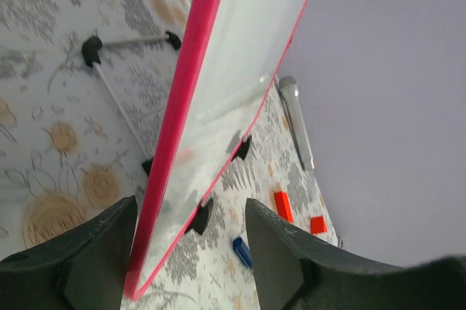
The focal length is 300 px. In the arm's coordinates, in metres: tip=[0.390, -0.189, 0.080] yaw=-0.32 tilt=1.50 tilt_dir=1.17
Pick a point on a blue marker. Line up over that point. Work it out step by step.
Blue marker: pixel (239, 247)
Spot straight below the gripper: (102, 234)
Gap right in the image ≈ 0.166 m
Gap up in the image ≈ 0.036 m, ignoring height (the point only appears below the landing spot because of the viewpoint)
Image right, in the arm's axes = (cos(yaw), sin(yaw)) = (cos(-0.32), sin(-0.32)) = (0.949, -0.315)
Image up, in the arm's axes = (-sin(yaw), cos(yaw)) = (0.315, 0.949)
Move = gap right × image right + gap up × image up = 0.166 × (0.949, -0.315) + 0.036 × (0.315, 0.949) = (0.169, -0.018) m
Goal = tip + move = (0.390, -0.189) + (0.169, -0.018) = (0.559, -0.207) m
Distance to move = √(0.169² + (-0.018)²) = 0.170 m
Lined up to begin with (within 0.02 m)? 0.170 ≥ 0.02, so no
